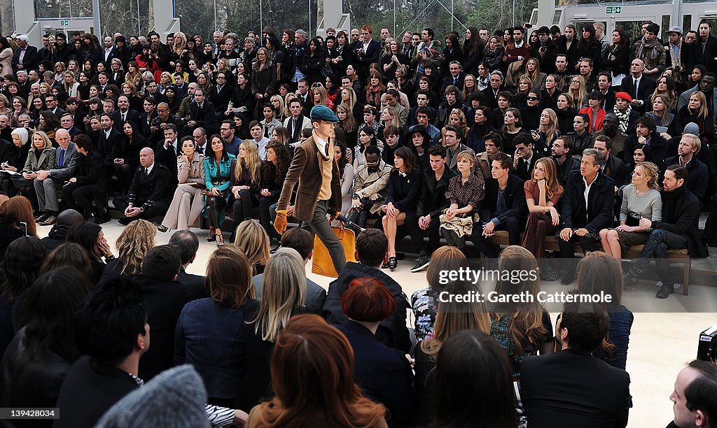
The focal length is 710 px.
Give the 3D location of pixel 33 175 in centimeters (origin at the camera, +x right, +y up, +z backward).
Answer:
(-449, 53, -989)

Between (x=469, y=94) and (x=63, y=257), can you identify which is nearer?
(x=63, y=257)

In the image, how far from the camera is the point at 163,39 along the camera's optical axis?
1736 centimetres

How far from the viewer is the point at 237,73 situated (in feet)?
41.0

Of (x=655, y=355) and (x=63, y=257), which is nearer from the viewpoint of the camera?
(x=63, y=257)

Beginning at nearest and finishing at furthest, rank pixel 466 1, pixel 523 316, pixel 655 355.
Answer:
pixel 523 316 < pixel 655 355 < pixel 466 1

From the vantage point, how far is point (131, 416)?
1090 millimetres

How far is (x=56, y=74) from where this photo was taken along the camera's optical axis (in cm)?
1455

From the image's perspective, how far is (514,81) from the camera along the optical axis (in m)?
10.2

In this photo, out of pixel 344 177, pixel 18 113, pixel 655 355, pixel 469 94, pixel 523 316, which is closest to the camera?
pixel 523 316

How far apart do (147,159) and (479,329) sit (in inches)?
279

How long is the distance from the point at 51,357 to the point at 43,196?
8.16 meters

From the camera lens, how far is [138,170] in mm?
9289

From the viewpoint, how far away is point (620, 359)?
354 cm

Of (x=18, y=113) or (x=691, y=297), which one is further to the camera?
(x=18, y=113)

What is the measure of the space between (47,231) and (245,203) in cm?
279

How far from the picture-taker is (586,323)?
8.95 ft

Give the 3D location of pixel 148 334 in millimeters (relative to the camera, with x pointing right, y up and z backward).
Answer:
(-689, -396, -2340)

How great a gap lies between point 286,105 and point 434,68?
91.7 inches

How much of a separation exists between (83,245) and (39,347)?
5.98 feet

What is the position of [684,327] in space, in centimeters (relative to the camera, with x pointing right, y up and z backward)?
(251, -88, -551)

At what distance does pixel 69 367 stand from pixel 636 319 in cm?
465

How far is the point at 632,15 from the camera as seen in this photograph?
13.1 meters
